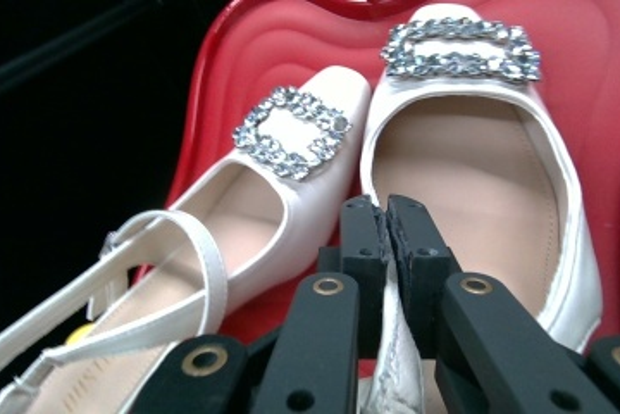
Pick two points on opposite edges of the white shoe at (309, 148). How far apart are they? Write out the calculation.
Real size ≈ 11.2 cm
Endpoints: (228, 250), (364, 81)
Size in pixels = sqrt((364 - 228)^2 + (250 - 81)^2) = 217 px
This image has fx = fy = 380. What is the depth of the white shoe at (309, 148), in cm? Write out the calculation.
Distance from the camera = focal length * real size / size in pixels = 380 * 11.2 / 217 = 19.6 cm
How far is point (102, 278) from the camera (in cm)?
17.1
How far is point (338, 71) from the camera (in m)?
0.185
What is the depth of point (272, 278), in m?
0.170
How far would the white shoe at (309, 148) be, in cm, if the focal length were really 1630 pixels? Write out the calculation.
Distance from the camera = focal length * real size / size in pixels = 1630 * 11.2 / 217 = 84.1 cm
